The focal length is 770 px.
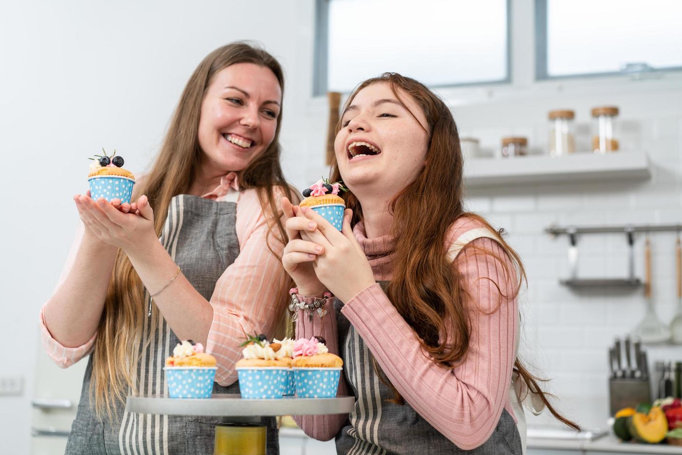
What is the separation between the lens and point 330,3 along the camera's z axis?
188 inches

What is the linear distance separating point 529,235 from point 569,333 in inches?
21.3

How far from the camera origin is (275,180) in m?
2.03

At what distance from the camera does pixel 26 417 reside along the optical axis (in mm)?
4672

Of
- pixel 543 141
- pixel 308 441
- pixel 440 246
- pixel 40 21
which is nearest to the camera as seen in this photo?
pixel 440 246

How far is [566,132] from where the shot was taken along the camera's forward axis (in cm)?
384

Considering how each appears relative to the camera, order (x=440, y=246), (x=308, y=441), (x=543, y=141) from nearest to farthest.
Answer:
(x=440, y=246) < (x=308, y=441) < (x=543, y=141)

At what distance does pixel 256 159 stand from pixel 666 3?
303 cm

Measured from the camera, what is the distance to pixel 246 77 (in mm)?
2032

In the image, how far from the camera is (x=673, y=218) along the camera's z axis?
3.81 meters

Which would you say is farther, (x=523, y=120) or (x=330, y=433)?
(x=523, y=120)

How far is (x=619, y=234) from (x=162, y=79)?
285cm

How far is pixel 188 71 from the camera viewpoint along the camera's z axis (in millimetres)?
4801

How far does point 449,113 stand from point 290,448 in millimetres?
2170

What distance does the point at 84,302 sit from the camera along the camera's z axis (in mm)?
1718

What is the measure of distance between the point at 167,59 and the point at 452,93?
5.91 feet

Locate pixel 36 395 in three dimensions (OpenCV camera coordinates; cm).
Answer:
(-162, 90, 411)

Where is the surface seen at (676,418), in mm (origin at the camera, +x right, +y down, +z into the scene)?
(1361, 775, 3130)

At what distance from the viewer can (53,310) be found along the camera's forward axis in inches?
68.0

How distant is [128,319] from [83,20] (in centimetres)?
367

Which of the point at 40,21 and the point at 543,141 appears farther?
the point at 40,21

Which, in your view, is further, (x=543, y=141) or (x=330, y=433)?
(x=543, y=141)

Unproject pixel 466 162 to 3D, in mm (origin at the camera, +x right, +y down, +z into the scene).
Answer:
(628, -324, 3864)
